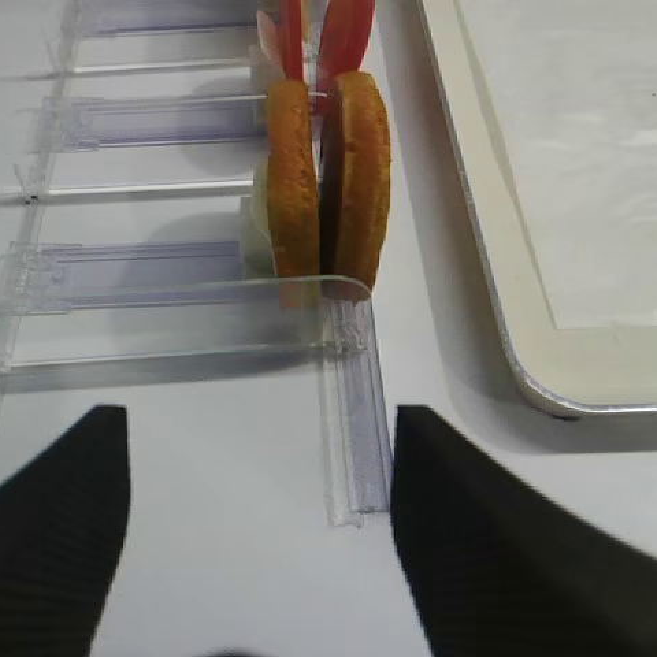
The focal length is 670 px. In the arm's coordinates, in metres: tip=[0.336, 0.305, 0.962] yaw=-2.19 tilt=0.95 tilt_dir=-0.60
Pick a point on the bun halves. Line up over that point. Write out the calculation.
Bun halves: pixel (327, 171)
Where the gripper would land: (273, 601)
Error right in the image ≈ 0.027 m
Error up in the image ≈ 0.155 m
Image right, in the arm's axes = (cos(yaw), sin(yaw)) = (cos(-2.19), sin(-2.19)) = (-0.580, -0.814)
Image up, in the arm's axes = (-sin(yaw), cos(yaw)) = (0.814, -0.580)
Move = error right * image right + error up * image up = 0.027 * (-0.580, -0.814) + 0.155 * (0.814, -0.580) = (0.111, -0.112) m
New position = tip + move = (0.336, 0.305) + (0.111, -0.112) = (0.447, 0.193) m
Distance to move = sqrt(0.111^2 + (-0.112)^2) = 0.158 m
Already lined up (within 0.02 m)? 0.158 >= 0.02, so no
